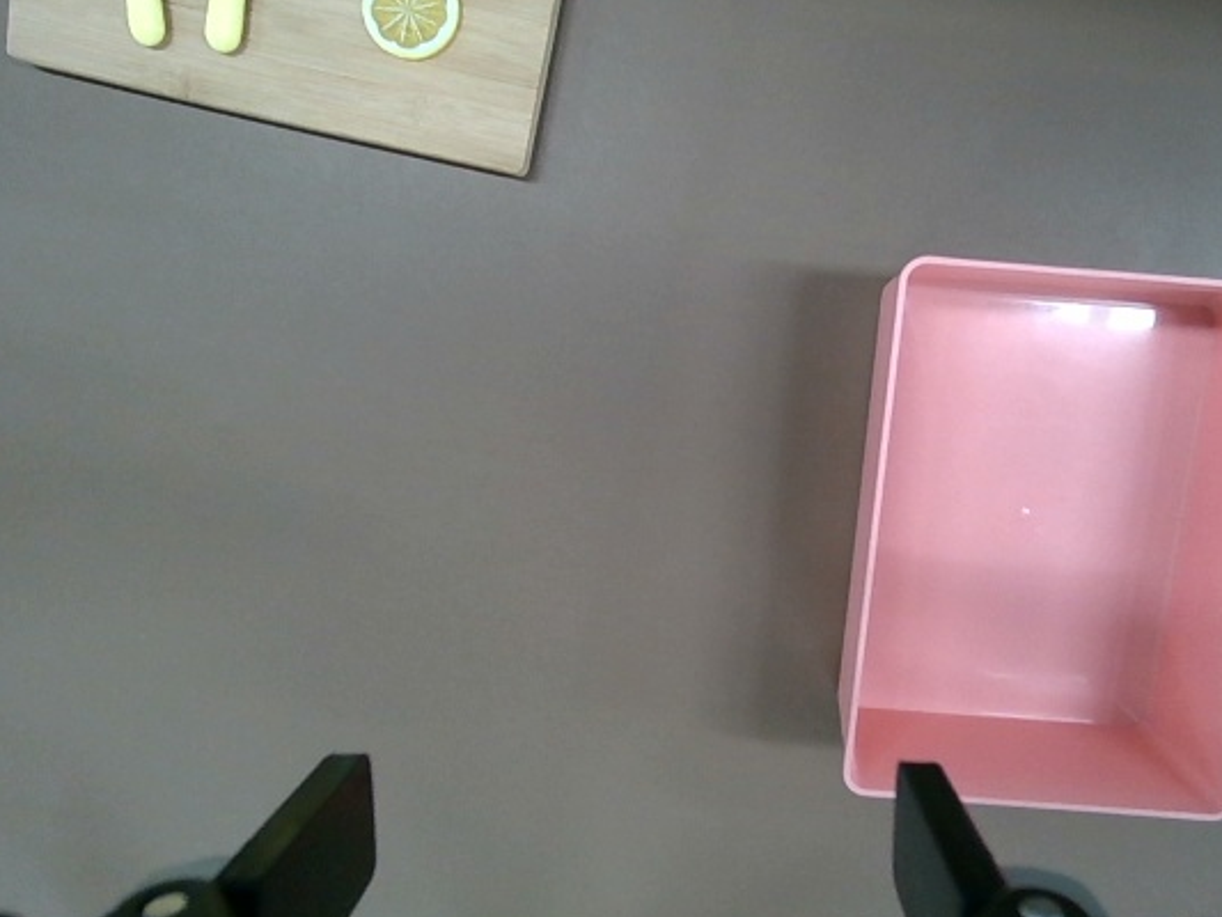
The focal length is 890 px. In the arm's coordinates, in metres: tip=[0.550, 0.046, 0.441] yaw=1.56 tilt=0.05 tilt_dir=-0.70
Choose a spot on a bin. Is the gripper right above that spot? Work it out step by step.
Bin: pixel (872, 523)
Spot straight below the gripper: (696, 444)
Gap right in the image ~ 0.103 m
Gap up in the image ~ -0.034 m
Image right, in the arm's axes = (cos(yaw), sin(yaw)) = (cos(1.56), sin(1.56)) = (0.011, 1.000)
Image up, in the arm's axes = (-sin(yaw), cos(yaw)) = (-1.000, 0.011)
Move = gap right * image right + gap up * image up = 0.103 * (0.011, 1.000) + (-0.034) * (-1.000, 0.011) = (0.035, 0.103) m
New position = tip + move = (0.550, 0.046) + (0.035, 0.103) = (0.585, 0.149) m
Length of the move = sqrt(0.035**2 + 0.103**2) = 0.109 m
Lined up (within 0.02 m)? 0.109 >= 0.02, so no
